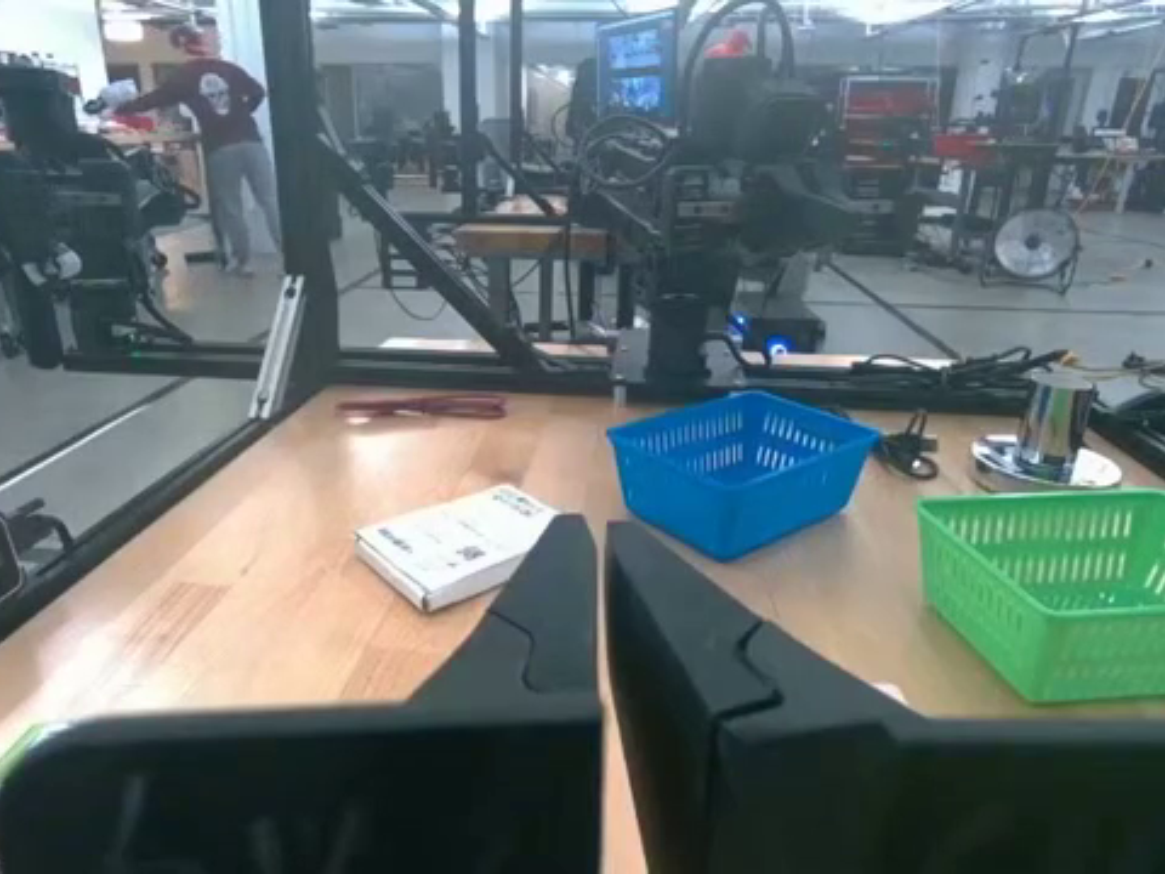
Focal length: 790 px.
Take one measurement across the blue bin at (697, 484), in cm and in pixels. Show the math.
Real size ≈ 17.0 cm
Edges: (626, 505), (877, 437)
Size in the image = √((877 − 626)² + (505 − 437)²) = 260 px
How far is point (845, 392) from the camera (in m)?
0.734
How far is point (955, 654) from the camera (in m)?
0.388
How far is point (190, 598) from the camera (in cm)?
43.2
